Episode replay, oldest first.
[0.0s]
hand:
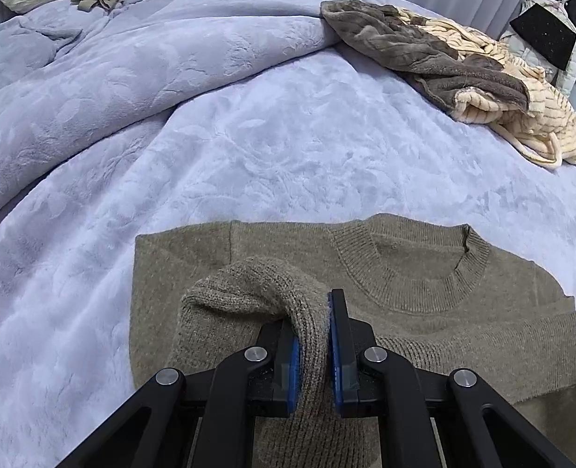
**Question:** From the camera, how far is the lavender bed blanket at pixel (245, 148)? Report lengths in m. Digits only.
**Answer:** 0.270

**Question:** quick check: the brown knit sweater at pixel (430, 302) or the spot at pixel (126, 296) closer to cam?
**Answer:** spot at pixel (126, 296)

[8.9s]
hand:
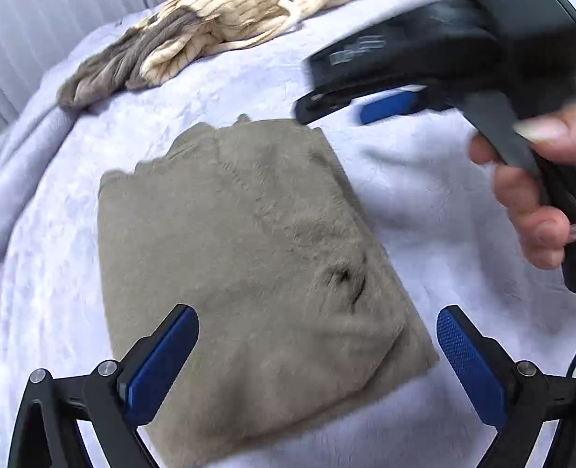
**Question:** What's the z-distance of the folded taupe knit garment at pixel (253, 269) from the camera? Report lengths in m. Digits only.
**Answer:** 0.201

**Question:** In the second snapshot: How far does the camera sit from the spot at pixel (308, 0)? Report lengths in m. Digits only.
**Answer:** 0.422

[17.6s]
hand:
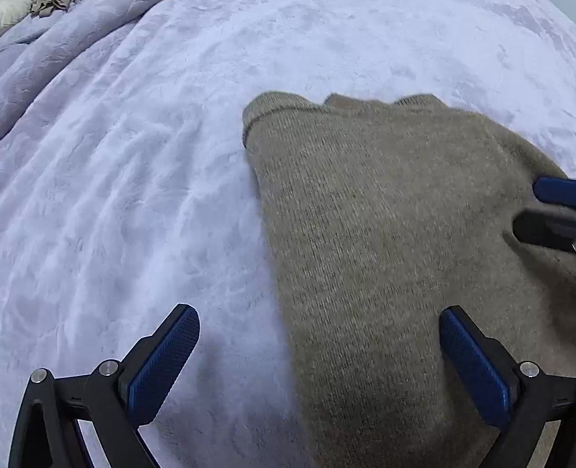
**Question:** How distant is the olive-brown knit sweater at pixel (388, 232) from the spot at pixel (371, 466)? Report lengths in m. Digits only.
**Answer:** 0.097

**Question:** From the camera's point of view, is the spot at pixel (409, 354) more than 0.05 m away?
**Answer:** yes

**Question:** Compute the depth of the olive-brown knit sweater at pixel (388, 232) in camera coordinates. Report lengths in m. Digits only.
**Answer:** 0.114

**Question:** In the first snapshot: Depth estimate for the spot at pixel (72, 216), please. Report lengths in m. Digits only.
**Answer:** 0.217

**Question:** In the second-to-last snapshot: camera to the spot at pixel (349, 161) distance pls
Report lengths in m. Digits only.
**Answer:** 0.257

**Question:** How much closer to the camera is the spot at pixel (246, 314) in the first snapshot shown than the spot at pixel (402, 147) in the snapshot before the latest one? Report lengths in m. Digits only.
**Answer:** 0.126

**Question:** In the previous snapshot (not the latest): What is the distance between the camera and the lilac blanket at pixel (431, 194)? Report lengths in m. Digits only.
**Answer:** 0.222

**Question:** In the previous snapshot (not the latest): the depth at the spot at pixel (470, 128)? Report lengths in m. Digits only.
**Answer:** 0.245

